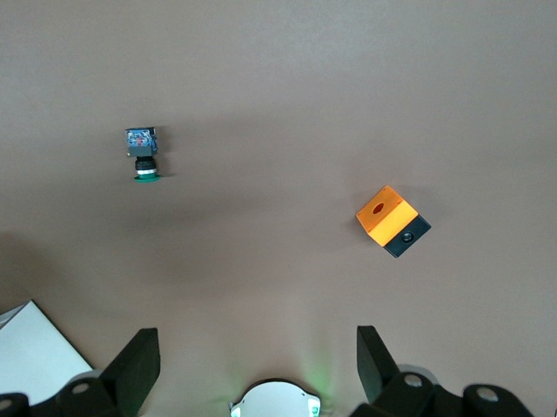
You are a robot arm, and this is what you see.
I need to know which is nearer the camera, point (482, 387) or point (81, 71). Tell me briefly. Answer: The closer one is point (482, 387).
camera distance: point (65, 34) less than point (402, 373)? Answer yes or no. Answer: No
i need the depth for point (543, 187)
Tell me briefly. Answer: Approximately 55.7 cm.
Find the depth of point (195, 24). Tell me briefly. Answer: About 45.0 cm from the camera.
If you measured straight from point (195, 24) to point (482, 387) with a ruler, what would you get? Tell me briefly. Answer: It's about 49.6 cm.
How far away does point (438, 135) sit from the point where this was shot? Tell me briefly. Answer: Close to 51.9 cm.
